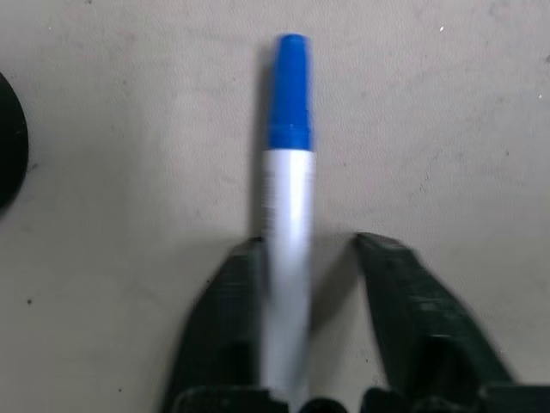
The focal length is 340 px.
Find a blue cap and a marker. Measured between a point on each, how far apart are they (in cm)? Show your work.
Blue cap: pixel (289, 120), depth ≈ 9.8 cm
Marker: pixel (289, 157), depth ≈ 9.8 cm
Difference across the image ≈ 1.0 cm
Depth difference = 9.8 - 9.8 = 0.0 cm
Total distance = sqrt(difference across the image^2 + depth difference^2) = sqrt(1.0^2 + 0.0^2) = 1.0 cm
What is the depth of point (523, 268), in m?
0.111
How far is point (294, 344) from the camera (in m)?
0.104
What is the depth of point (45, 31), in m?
0.101
